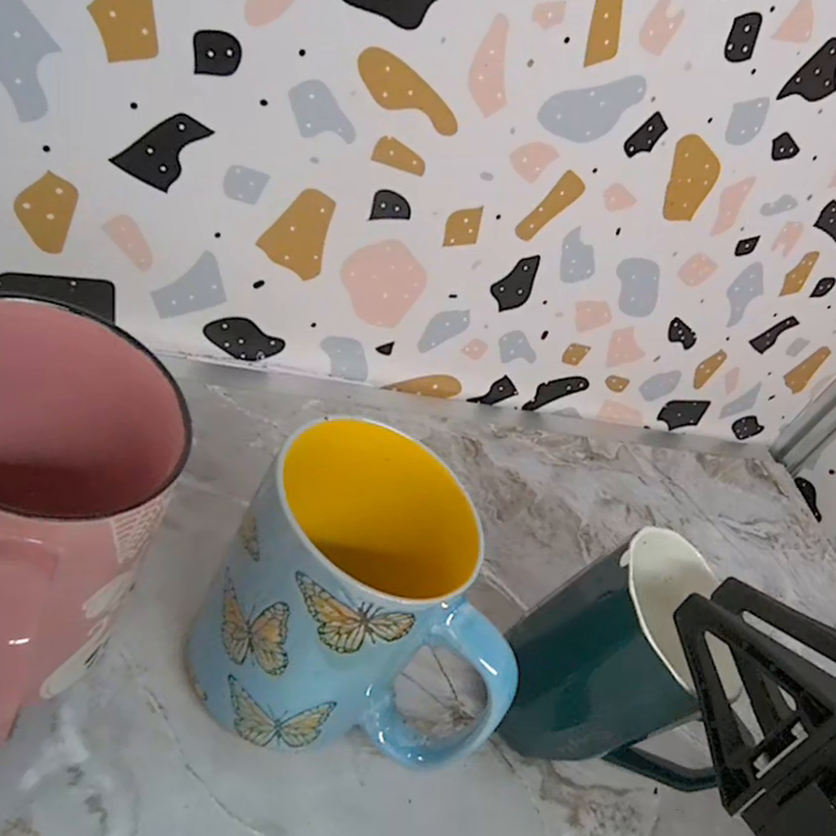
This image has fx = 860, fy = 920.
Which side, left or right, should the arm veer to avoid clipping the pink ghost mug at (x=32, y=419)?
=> right
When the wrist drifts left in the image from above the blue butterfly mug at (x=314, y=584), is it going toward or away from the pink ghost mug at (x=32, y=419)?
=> toward
